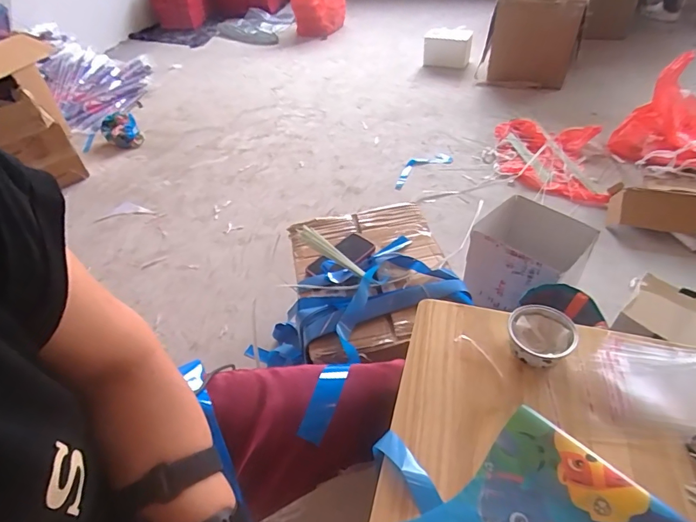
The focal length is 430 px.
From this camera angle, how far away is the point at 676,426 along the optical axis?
0.491 m

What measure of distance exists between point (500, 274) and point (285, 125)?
62.71 inches

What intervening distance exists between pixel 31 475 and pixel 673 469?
577mm

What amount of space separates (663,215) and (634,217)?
81 mm

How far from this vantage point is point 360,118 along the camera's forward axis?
7.593 feet

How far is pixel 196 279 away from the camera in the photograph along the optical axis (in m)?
1.510

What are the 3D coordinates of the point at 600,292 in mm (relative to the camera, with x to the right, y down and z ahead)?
(792, 99, 1350)

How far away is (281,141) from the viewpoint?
223.5 cm

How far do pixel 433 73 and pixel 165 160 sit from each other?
5.475 feet

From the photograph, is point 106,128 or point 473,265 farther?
point 106,128

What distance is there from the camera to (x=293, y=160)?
2012 mm

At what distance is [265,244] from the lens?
160.1cm

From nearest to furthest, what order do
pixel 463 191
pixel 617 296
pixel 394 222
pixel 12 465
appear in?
pixel 12 465 → pixel 394 222 → pixel 617 296 → pixel 463 191

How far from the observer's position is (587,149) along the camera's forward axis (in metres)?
1.842

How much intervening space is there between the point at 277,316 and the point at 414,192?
770mm

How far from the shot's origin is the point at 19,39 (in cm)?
207.0

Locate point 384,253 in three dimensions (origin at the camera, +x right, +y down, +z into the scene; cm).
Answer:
(8.8, -1.7, 102.9)

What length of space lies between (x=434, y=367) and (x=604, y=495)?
0.728 feet

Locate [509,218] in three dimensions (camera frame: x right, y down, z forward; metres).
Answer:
(0.487, -0.128, 1.296)

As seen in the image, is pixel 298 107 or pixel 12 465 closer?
pixel 12 465

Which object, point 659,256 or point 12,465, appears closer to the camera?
point 12,465

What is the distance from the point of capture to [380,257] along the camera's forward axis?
1014 millimetres

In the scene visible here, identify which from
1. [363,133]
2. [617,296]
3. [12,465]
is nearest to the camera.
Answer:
[12,465]
